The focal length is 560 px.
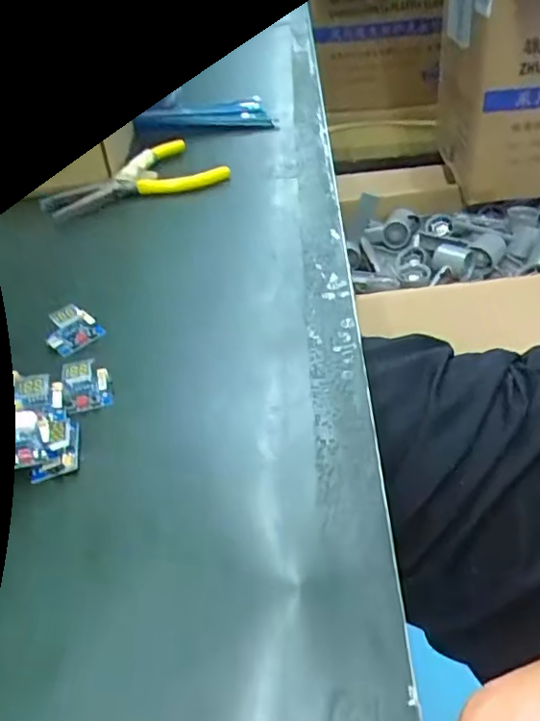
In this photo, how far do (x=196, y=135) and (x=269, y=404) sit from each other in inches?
15.69

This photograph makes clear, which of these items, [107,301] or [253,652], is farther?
[107,301]

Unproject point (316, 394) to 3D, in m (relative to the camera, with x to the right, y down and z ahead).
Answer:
(0.023, 0.017, 0.279)

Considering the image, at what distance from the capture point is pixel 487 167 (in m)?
1.073

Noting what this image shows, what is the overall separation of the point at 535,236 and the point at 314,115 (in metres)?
0.633

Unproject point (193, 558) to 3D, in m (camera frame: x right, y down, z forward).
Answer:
(-0.030, 0.077, 0.219)

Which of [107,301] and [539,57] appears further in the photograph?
[539,57]

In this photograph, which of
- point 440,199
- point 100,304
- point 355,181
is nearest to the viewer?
point 100,304

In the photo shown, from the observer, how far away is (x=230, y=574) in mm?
210

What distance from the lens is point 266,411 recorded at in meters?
0.277

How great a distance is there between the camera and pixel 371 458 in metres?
0.245

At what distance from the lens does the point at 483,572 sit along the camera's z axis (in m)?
0.303

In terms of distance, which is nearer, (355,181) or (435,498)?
(435,498)

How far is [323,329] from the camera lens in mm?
315

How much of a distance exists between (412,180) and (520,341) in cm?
62.8

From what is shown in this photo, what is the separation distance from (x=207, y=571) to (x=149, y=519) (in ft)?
0.130

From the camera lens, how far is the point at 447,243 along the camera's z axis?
1058mm

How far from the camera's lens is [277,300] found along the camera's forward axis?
1.129 ft

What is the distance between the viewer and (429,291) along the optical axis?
92.5 cm

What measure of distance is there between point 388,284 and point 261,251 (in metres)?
0.649

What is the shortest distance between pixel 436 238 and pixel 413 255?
0.094 metres

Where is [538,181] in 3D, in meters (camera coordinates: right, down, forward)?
(0.512, -0.342, 1.072)

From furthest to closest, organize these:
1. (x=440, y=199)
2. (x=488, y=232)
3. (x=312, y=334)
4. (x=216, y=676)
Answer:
1. (x=440, y=199)
2. (x=488, y=232)
3. (x=312, y=334)
4. (x=216, y=676)
